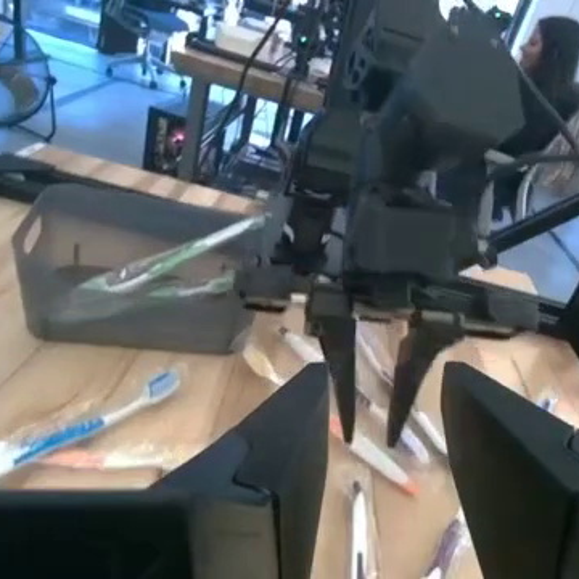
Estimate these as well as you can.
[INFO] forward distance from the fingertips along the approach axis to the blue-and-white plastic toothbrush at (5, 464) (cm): 14.9
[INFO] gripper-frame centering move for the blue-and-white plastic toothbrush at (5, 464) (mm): left: 207, then down: 138
